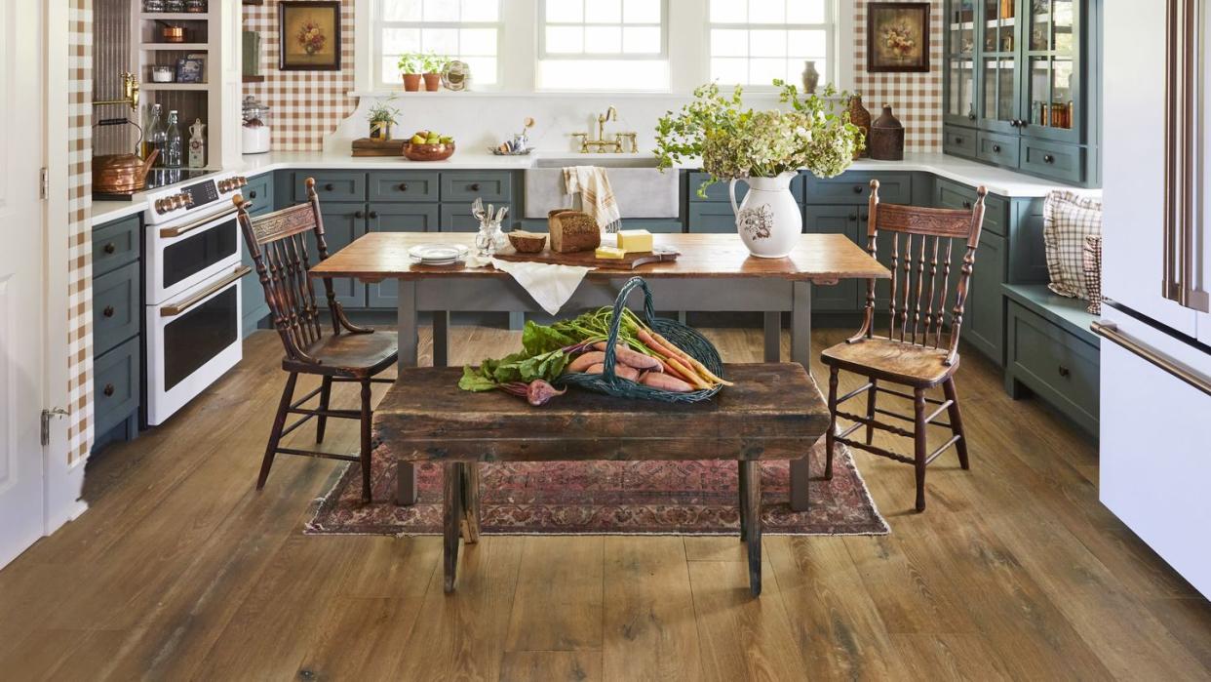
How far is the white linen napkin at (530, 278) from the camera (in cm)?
339.6
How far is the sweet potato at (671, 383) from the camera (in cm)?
288.1
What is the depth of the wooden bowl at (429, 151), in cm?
643.4
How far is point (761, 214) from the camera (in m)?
3.656
